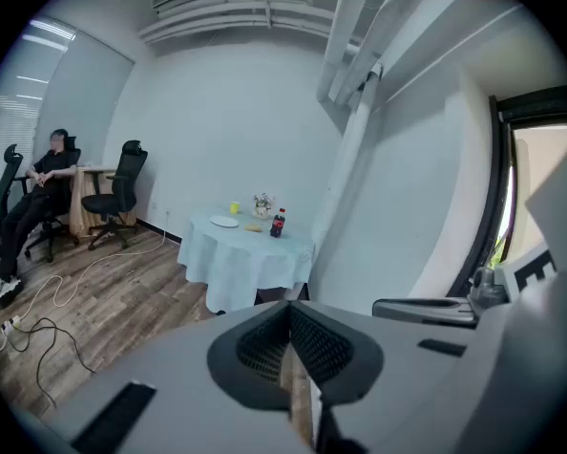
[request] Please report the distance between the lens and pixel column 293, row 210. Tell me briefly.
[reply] About 1.450 m from the camera.
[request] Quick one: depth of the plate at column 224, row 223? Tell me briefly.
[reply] Approximately 0.742 m.
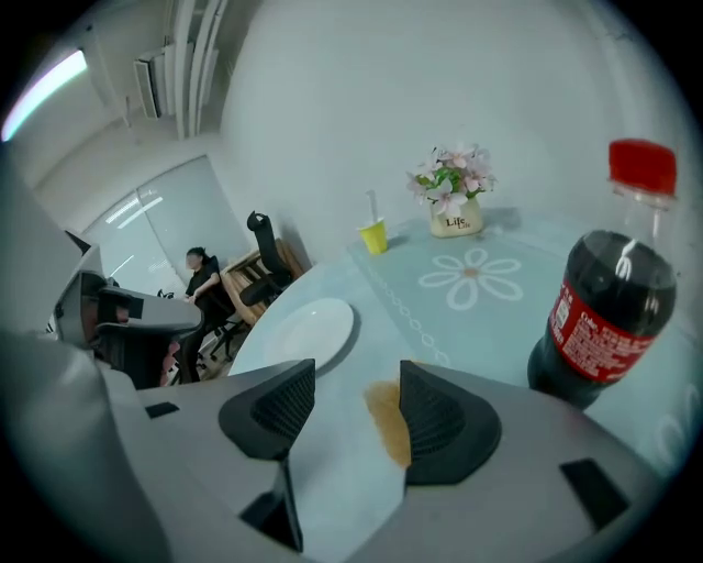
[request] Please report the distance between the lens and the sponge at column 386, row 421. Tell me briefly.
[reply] About 0.113 m from the camera.
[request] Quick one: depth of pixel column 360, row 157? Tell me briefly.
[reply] Approximately 0.752 m.
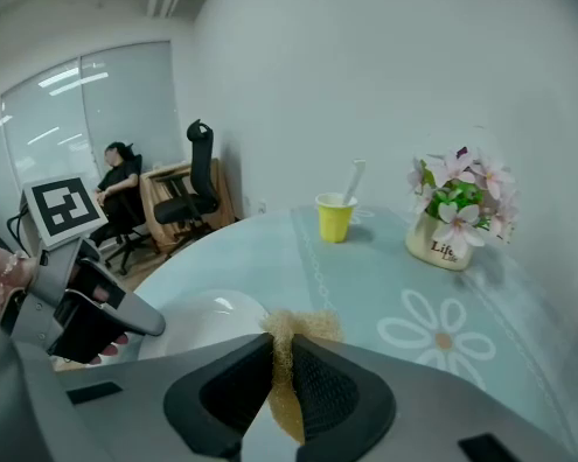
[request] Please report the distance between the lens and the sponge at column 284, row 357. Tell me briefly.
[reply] About 0.092 m from the camera.
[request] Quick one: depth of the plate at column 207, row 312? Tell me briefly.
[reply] Approximately 0.189 m.
